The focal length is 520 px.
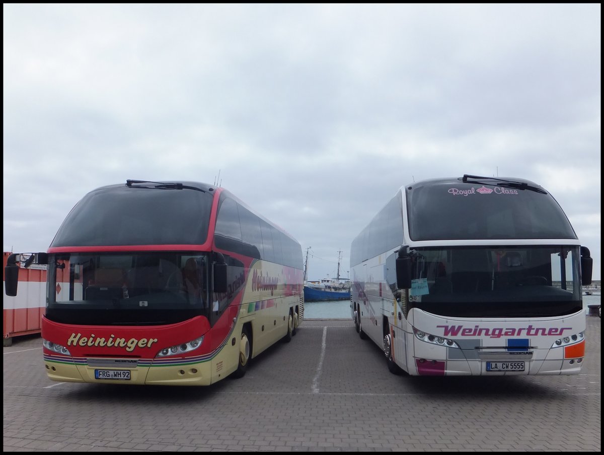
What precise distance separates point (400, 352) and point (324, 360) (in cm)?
433

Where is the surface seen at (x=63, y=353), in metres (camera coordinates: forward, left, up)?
(8.08, 3.71, -1.95)

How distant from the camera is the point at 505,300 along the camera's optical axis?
8.20m

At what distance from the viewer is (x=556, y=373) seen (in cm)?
827

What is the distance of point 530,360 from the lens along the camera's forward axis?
8.15m

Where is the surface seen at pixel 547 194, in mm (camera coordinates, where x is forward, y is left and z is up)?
(8961, -4223, 563)

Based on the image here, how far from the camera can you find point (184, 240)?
8195mm

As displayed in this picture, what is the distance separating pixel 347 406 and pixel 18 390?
5.91 m

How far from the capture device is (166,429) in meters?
6.73

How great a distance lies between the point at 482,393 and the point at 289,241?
32.2 feet

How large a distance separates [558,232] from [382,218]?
4.30 metres

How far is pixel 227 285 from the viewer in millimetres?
8383

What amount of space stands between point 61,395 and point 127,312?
2275 millimetres

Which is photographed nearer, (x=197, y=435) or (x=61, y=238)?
(x=197, y=435)

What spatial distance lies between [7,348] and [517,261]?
14936 mm

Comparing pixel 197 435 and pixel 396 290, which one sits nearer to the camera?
pixel 197 435

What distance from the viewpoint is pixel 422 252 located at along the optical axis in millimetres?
8469

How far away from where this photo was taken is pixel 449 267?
27.4 feet

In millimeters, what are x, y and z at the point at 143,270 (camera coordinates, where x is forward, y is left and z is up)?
(8062, 2459, -663)

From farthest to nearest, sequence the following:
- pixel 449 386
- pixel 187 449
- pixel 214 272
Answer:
pixel 449 386
pixel 214 272
pixel 187 449

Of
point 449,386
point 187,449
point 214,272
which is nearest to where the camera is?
point 187,449

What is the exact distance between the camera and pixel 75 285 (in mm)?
8141
